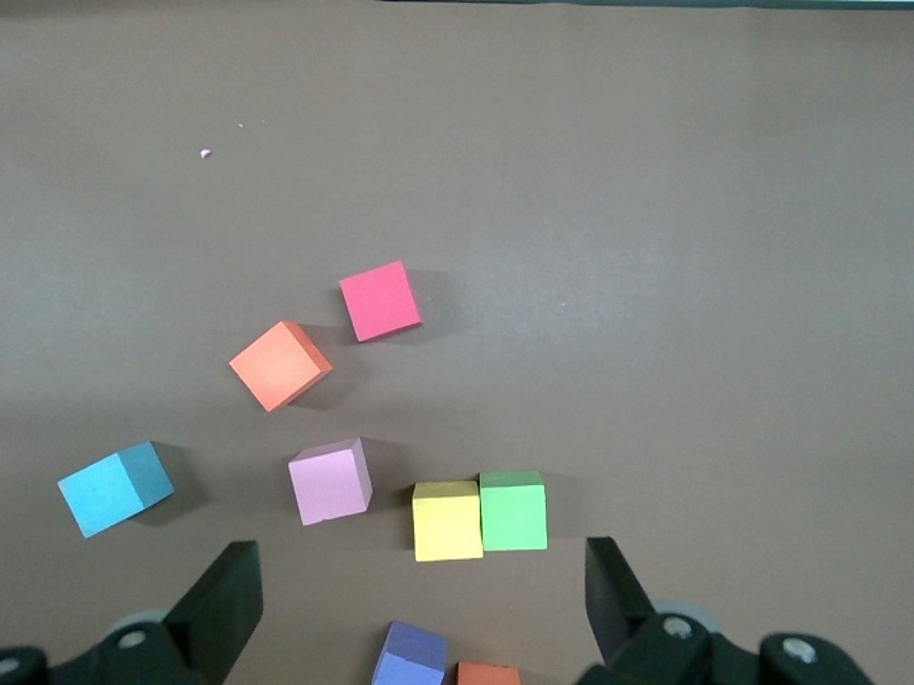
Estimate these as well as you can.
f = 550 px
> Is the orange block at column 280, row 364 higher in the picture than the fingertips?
Yes
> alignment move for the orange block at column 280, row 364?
Left: 0.148 m, up: 0.003 m
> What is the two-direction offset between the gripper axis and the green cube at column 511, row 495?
Right: 0.061 m, down: 0.118 m
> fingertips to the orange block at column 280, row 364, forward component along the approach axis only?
0.340 m
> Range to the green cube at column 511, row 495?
0.507 m
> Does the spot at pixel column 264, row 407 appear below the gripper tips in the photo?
No
